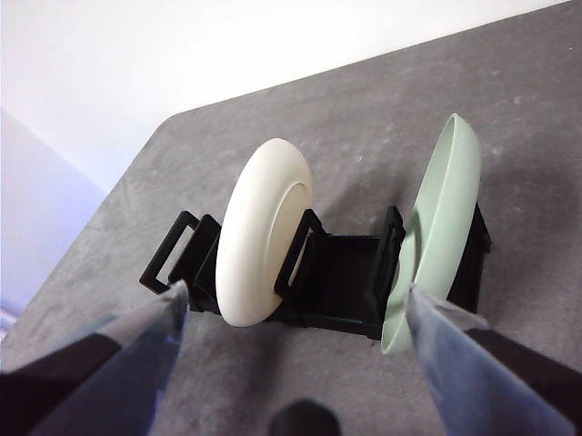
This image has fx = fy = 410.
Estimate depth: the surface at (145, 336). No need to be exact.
approx. 99 mm
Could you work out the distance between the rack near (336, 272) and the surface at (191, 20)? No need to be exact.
approx. 627 mm
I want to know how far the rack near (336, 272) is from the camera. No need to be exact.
approx. 480 mm
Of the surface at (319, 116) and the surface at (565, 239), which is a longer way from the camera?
the surface at (319, 116)
